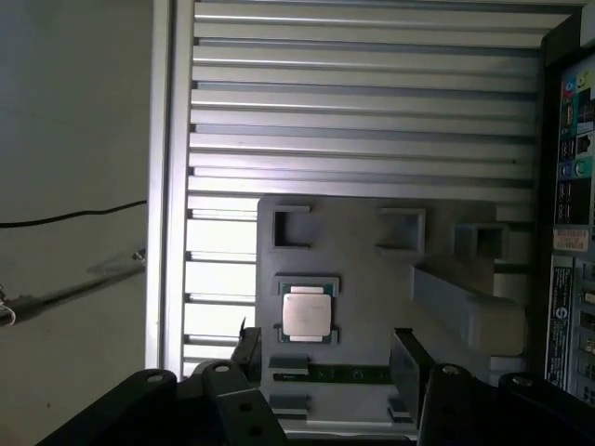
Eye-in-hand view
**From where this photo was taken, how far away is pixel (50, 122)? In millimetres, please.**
Somewhere near 1176 mm.

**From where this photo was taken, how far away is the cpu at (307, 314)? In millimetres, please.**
Somewhere near 322 mm.

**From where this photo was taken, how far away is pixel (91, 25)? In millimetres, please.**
Somewhere near 1160 mm.

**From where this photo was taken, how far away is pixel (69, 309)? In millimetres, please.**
Somewhere near 1186 mm.

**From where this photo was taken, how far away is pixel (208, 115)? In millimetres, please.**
Somewhere near 339 mm.

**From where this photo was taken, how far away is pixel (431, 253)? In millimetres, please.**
Somewhere near 335 mm.

